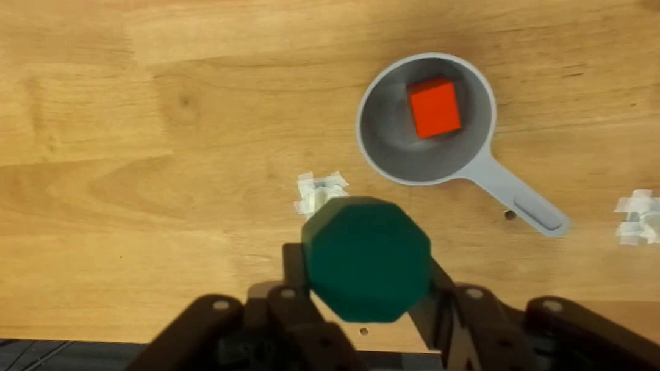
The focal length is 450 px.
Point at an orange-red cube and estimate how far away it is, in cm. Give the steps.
Position in the image: (430, 93)
Opposite edges: (428, 80), (441, 134)
Size in pixels = √((441 - 428)² + (134 - 80)²) = 56 px
True size ≈ 3.9 cm
Depth = focal length × true size / size in pixels = 450 × 3.9 / 56 = 31.3 cm
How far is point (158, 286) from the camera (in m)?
0.468
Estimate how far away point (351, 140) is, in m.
0.363
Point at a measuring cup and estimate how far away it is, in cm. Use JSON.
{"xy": [419, 162], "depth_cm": 33.2}
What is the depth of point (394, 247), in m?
0.140
